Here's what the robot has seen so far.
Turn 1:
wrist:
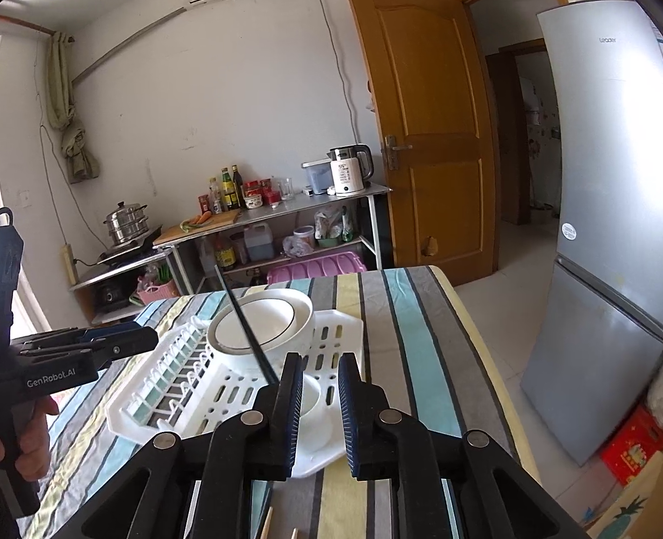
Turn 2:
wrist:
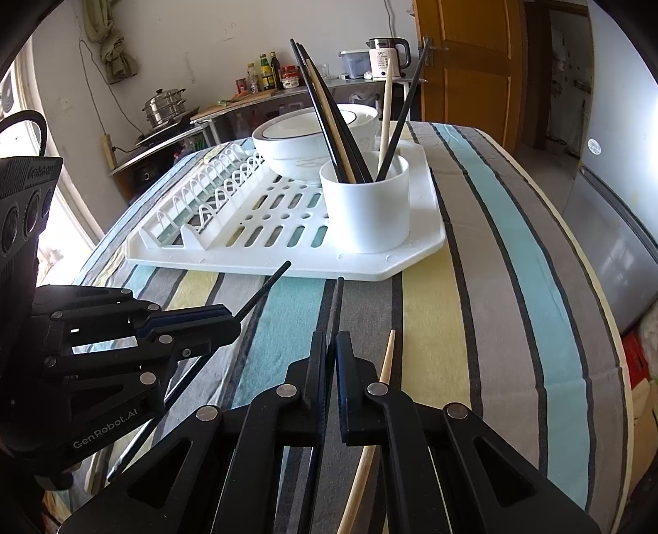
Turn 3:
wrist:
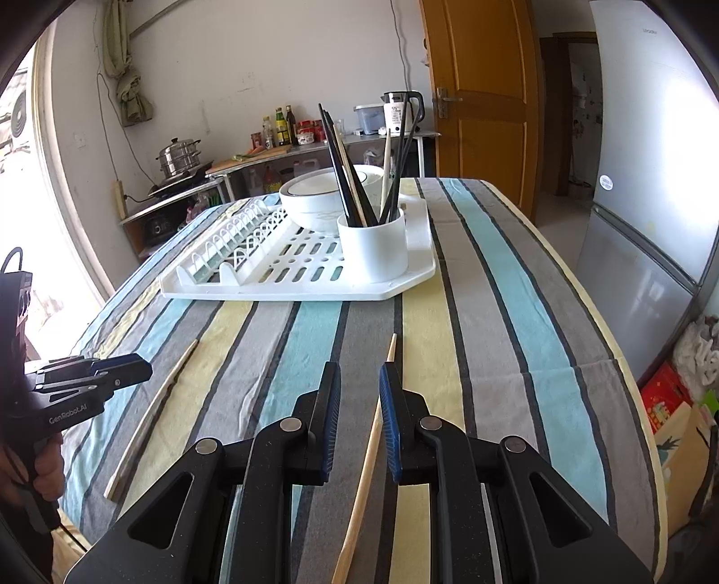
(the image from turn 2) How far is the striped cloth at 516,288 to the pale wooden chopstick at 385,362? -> Approximately 12.6 centimetres
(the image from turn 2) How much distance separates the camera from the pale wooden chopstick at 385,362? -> Approximately 14.8 centimetres
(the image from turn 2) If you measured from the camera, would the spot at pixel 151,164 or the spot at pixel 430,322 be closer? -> The spot at pixel 430,322
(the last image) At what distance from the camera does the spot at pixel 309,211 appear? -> Approximately 33.5 centimetres
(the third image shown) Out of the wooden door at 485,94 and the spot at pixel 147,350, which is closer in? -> The spot at pixel 147,350
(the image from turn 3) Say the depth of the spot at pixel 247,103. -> Approximately 129.8 centimetres
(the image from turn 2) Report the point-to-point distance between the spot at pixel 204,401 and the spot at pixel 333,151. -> Approximately 21.3 centimetres
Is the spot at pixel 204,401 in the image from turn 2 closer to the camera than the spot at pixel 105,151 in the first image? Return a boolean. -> True
